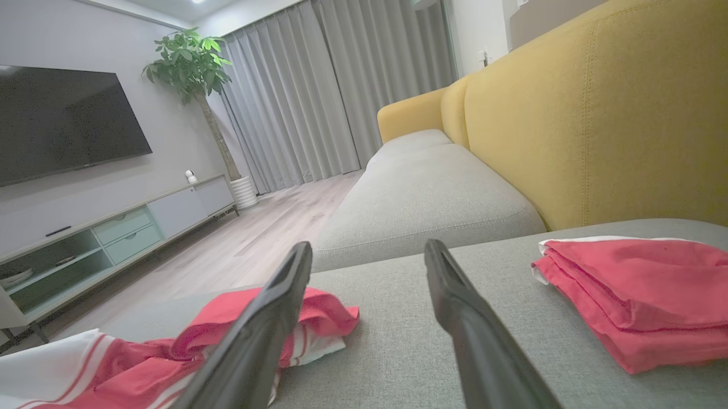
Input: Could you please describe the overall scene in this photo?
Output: This is a living room with a long sofa that has grey seats and a yellow back, with red and white fabric items lying on it. A wall-mounted screen, a low cabinet, a tall potted plant and grey curtains are in the background. Two dark gripper fingers are visible in the foreground.
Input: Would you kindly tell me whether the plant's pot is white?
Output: Yes, it is white.
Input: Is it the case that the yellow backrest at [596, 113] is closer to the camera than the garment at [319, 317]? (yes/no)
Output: no
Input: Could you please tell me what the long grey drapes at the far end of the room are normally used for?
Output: Covering a window
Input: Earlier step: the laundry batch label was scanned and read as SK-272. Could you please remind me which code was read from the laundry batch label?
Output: SK-272
